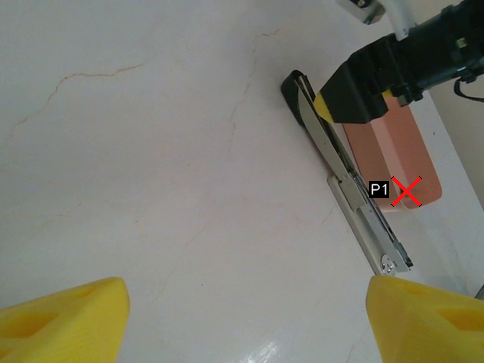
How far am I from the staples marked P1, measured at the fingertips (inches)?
17.7
